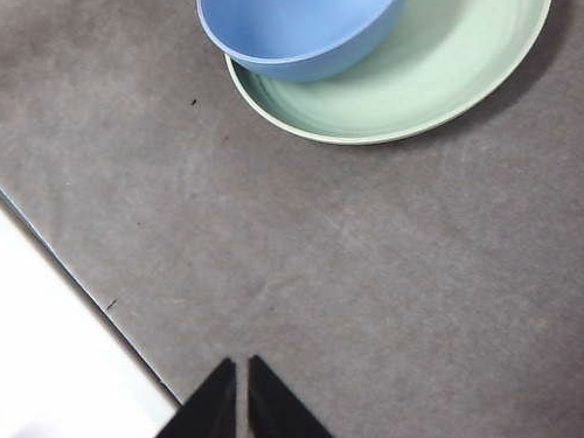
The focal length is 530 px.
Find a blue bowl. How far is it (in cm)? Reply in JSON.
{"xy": [303, 19], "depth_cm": 36.5}
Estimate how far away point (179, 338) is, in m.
0.338
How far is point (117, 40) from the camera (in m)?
0.434
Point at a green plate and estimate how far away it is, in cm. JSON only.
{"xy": [442, 68], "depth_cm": 31.5}
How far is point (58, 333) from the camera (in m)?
0.368
